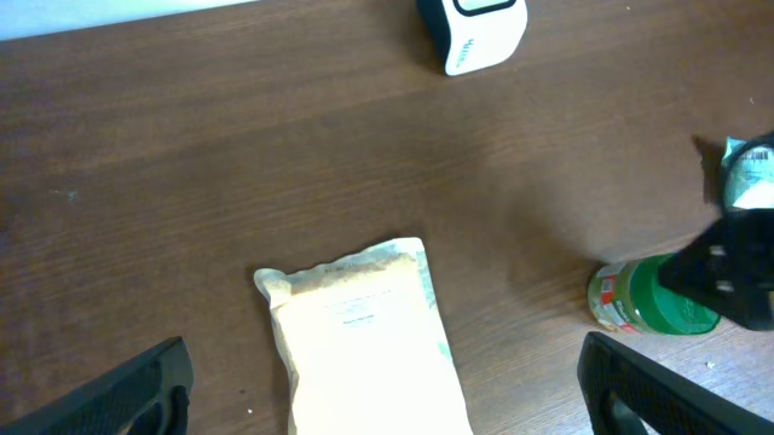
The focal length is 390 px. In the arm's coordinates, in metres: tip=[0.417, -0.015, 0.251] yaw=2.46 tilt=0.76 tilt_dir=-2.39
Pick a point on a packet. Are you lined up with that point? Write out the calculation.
Packet: at (356, 319)
Going straight down, the gripper lands at: (347, 342)
Error right in the image ≈ 0.007 m
Error up in the image ≈ 0.018 m
Image right, in the arm's axes = (cos(yaw), sin(yaw)) = (cos(2.46), sin(2.46)) = (-0.777, 0.630)
Image up, in the arm's axes = (-sin(yaw), cos(yaw)) = (-0.630, -0.777)
Move = error right × image right + error up × image up = 0.007 × (-0.777, 0.630) + 0.018 × (-0.630, -0.777) = (-0.017, -0.010) m
Goal = tip + move = (0.417, -0.015) + (-0.017, -0.010) = (0.400, -0.025) m
Length of the move = √((-0.017)² + (-0.010)²) = 0.01972 m
Lined up (within 0.02 m)? 0.01972 < 0.02, so yes
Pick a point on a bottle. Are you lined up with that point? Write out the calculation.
Bottle: at (635, 306)
Going straight down, the gripper lands at: (347, 342)
Error right in the image ≈ 0.234 m
Error up in the image ≈ 0.030 m
Image right, in the arm's axes = (cos(yaw), sin(yaw)) = (cos(2.46), sin(2.46)) = (-0.777, 0.630)
Image up, in the arm's axes = (-sin(yaw), cos(yaw)) = (-0.630, -0.777)
Move = error right × image right + error up × image up = 0.234 × (-0.777, 0.630) + 0.030 × (-0.630, -0.777) = (-0.201, 0.124) m
Goal = tip + move = (0.417, -0.015) + (-0.201, 0.124) = (0.216, 0.109) m
Length of the move = √((-0.201)² + 0.124²) = 0.236 m
Lined up (within 0.02 m)? 0.236 ≥ 0.02, so no
